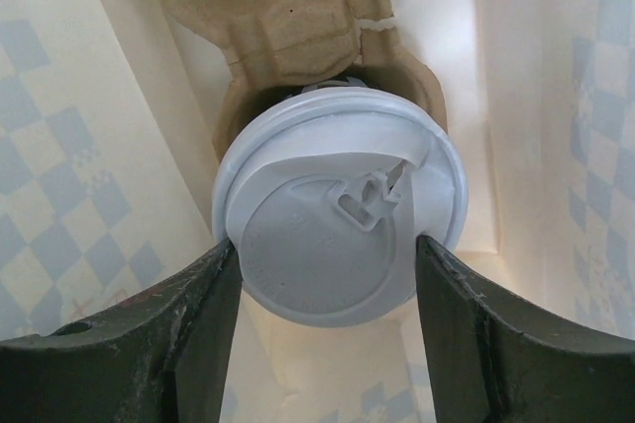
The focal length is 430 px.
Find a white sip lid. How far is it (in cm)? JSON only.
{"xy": [342, 176], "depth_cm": 13.0}
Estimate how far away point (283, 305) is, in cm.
14.8
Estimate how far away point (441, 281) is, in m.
0.111
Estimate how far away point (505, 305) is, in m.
0.088
